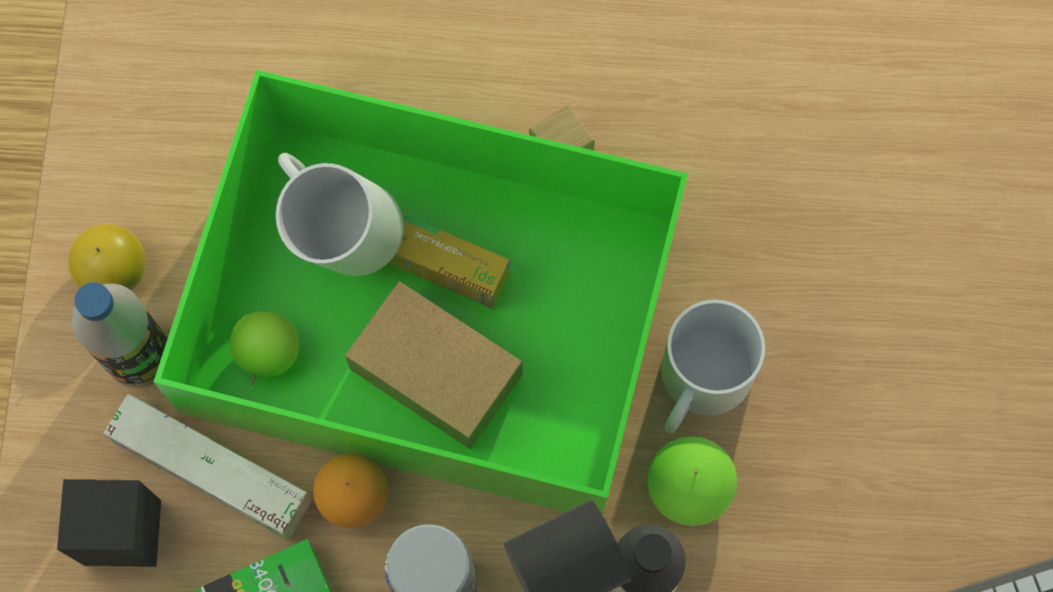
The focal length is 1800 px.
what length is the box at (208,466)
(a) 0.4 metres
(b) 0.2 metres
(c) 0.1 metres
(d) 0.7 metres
b
